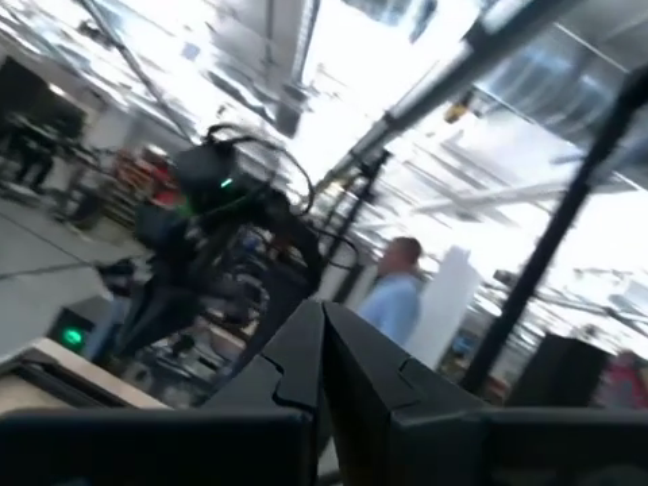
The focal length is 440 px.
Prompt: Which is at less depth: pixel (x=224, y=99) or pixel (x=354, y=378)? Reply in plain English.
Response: From the camera's viewpoint, the closer of pixel (x=224, y=99) and pixel (x=354, y=378) is pixel (x=354, y=378).

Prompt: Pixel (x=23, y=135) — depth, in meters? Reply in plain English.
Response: In camera coordinates, pixel (x=23, y=135) has a depth of 4.48 m.

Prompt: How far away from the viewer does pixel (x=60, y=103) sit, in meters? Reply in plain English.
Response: The camera sees pixel (x=60, y=103) at a depth of 4.55 m.

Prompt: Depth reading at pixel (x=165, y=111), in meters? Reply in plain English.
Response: From where the picture was taken, pixel (x=165, y=111) is about 4.82 m away.

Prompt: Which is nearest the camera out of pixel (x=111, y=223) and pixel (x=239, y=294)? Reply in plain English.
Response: Weighing pixel (x=111, y=223) against pixel (x=239, y=294) for camera distance, the nearer is pixel (x=239, y=294).

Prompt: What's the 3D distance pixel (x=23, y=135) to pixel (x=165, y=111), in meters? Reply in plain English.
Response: The vector from pixel (x=23, y=135) to pixel (x=165, y=111) has a length of 1.54 m.

